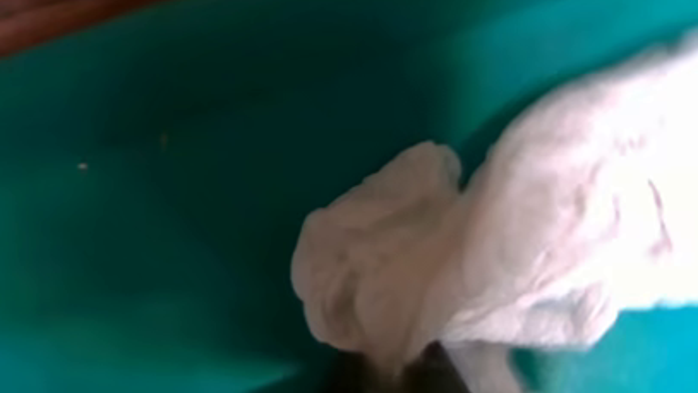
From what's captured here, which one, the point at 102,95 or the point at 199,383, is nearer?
the point at 102,95

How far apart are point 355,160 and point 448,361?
33 mm

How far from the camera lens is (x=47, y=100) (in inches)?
3.25

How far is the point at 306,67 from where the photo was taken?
0.269 ft

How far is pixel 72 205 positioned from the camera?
0.294ft

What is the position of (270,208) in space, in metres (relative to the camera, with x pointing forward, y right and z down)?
(0.090, -0.012, 0.002)

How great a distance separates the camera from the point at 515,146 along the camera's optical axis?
0.083 metres

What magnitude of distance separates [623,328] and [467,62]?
0.056 m

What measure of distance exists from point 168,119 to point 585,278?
6.9 centimetres

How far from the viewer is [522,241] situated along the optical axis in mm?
84

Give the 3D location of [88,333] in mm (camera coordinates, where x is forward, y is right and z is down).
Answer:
(98, -43, 23)

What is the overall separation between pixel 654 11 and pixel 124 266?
92 millimetres

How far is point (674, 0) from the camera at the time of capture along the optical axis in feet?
0.255

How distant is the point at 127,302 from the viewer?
96 mm

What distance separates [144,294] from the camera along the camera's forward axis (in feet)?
0.312

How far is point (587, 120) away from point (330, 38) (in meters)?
0.040

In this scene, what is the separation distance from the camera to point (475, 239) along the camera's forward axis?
0.085 meters

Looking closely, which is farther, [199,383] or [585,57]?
[199,383]

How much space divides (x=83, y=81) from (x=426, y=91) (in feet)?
0.162

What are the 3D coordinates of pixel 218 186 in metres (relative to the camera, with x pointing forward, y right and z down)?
(0.089, -0.020, -0.002)
